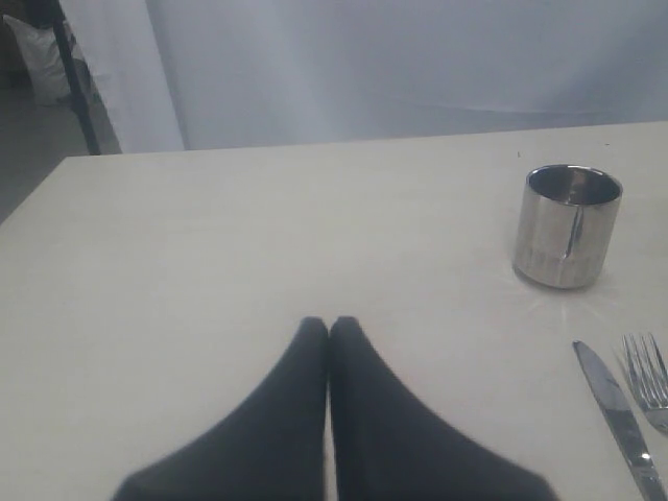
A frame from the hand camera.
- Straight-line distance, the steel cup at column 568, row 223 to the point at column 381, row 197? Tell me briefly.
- The distance is about 21.8 cm.
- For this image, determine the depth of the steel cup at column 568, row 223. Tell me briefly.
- Roughly 37.6 cm from the viewpoint.
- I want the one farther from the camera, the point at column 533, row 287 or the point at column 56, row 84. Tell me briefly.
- Farther: the point at column 56, row 84
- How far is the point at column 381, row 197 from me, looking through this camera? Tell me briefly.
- The depth is 55.7 cm.
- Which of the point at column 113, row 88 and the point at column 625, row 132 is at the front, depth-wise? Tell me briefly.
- Pretty sure it's the point at column 625, row 132.
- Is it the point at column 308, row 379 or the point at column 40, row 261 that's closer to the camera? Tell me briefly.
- Should be the point at column 308, row 379.
